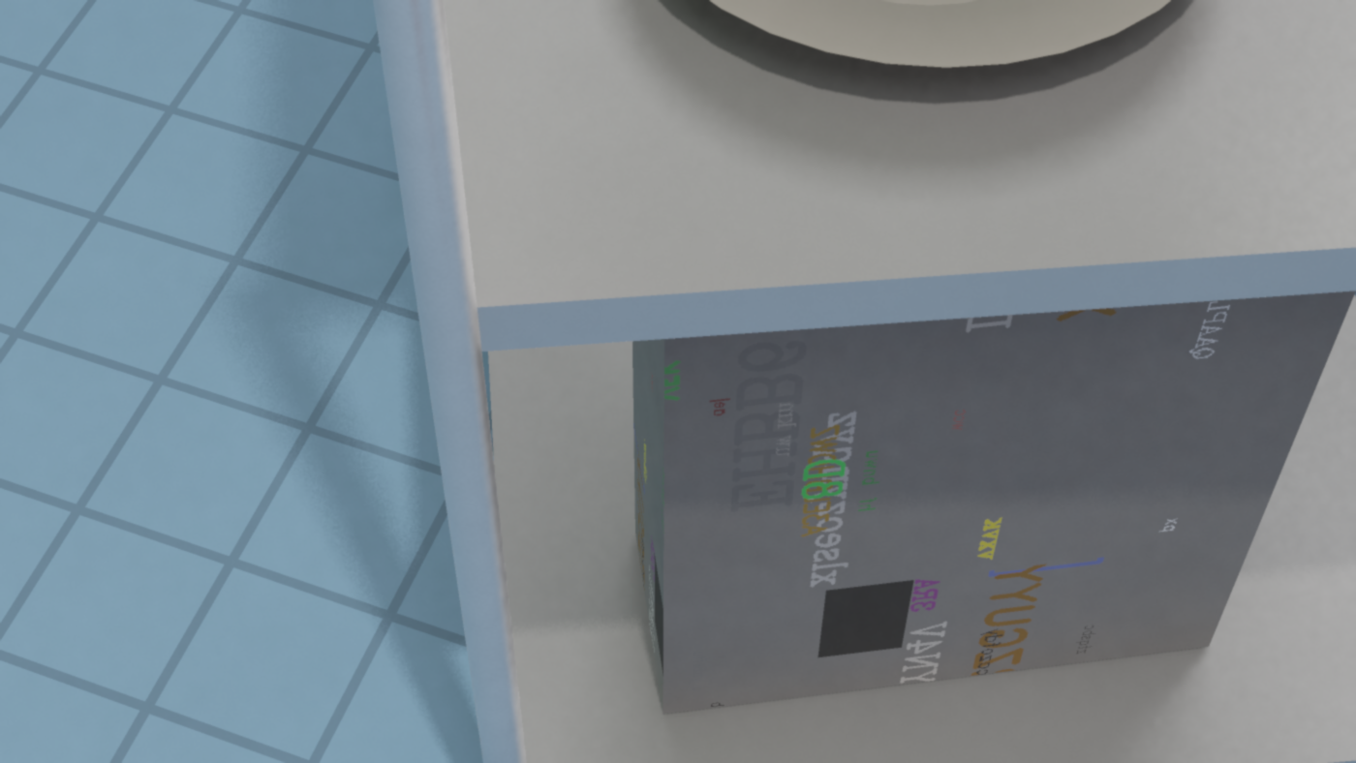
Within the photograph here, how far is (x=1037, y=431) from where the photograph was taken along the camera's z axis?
566mm

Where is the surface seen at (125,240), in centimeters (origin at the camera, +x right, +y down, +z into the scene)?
(-19.7, -5.0, 78.9)

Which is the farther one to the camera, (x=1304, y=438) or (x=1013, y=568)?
(x=1304, y=438)

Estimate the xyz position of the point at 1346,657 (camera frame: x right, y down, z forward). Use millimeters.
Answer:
(205, 85, 677)

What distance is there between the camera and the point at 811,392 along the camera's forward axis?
1.763 ft

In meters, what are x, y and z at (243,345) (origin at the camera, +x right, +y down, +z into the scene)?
(-0.150, -0.013, 0.762)

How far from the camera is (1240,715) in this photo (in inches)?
26.19

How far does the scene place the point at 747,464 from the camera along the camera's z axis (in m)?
0.559

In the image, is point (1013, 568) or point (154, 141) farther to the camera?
point (154, 141)

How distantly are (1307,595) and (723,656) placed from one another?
0.624 ft

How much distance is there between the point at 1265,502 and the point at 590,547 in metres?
0.210

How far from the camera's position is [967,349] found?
0.532 meters

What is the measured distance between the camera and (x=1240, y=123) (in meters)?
0.472

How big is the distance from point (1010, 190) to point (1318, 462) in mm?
301

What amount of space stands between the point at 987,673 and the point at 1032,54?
265 mm

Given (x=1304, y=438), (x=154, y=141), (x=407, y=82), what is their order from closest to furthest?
(x=407, y=82)
(x=1304, y=438)
(x=154, y=141)

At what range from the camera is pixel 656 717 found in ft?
2.176

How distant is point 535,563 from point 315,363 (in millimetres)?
119

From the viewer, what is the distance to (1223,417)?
57.3 centimetres

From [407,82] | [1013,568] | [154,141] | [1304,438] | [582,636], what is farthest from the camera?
[154,141]

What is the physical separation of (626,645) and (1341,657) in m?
0.219

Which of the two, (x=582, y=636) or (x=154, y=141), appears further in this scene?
(x=154, y=141)

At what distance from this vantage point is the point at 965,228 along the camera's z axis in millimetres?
455
